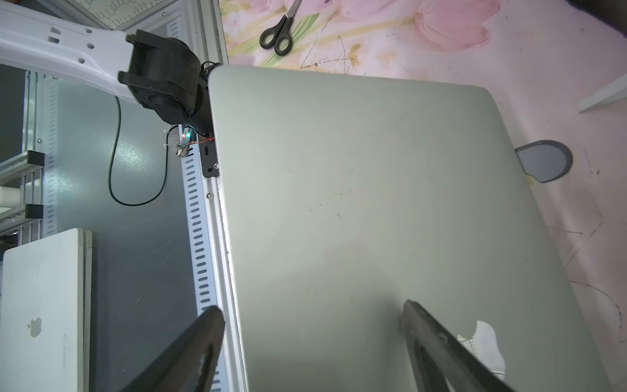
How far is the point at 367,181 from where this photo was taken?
119 mm

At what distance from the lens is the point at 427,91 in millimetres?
154

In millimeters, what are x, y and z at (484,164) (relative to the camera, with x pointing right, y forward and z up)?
(120, 152, 18)

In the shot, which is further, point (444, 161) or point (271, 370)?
point (444, 161)

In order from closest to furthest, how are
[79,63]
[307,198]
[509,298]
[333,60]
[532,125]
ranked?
[307,198] → [509,298] → [79,63] → [532,125] → [333,60]

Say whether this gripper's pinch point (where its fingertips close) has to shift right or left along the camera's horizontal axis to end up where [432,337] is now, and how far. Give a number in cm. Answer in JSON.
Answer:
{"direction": "right", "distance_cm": 4.0}

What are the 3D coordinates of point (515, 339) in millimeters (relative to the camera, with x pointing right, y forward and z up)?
(114, 122, -77)

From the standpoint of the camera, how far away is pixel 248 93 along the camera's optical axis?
4.49 inches

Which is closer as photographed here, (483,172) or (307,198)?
(307,198)

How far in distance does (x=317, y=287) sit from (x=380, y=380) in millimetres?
46

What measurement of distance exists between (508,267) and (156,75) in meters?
0.365

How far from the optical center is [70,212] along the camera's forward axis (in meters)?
0.473

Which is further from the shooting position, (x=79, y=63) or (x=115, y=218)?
(x=115, y=218)

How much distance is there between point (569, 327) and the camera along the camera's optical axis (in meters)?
0.137

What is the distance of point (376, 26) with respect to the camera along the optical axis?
1.146 feet

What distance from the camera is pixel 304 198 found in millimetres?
106

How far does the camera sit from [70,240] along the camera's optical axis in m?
0.423

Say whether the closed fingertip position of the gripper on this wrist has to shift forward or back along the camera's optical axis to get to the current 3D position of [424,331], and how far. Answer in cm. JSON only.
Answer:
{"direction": "back", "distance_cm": 1.8}

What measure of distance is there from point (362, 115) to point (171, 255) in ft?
1.342

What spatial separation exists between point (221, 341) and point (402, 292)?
8.7 centimetres

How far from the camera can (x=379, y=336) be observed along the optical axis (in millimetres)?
99

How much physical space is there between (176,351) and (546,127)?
0.408m

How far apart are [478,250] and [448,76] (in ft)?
0.899

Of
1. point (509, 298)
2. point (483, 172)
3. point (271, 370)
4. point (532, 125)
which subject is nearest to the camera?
point (271, 370)

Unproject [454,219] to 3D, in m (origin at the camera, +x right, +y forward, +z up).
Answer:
(0.085, 0.130, -0.015)

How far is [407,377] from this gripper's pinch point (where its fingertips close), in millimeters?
51

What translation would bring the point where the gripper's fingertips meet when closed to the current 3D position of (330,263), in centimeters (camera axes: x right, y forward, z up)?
(0.9, 0.6, 2.0)
